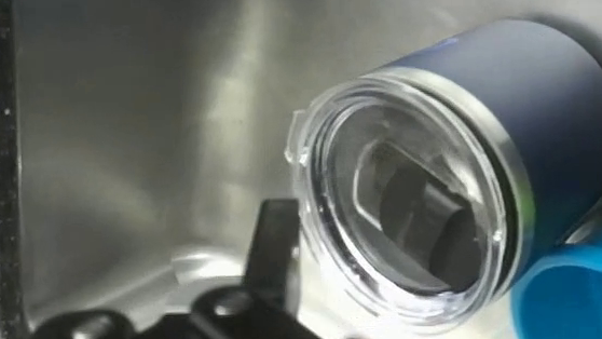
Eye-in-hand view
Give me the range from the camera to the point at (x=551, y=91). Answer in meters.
Roughly 0.269 meters from the viewpoint.
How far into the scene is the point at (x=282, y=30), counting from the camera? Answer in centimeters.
I'd say 40.8 centimeters.
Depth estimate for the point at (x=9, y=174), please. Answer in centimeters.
The camera is 38.8 centimeters from the point at (x=9, y=174).
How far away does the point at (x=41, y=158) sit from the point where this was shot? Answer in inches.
Its depth is about 15.6 inches.
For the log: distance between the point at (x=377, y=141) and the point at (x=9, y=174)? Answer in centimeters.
Around 20.8 centimeters.
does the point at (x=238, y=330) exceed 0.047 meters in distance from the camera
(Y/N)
Y
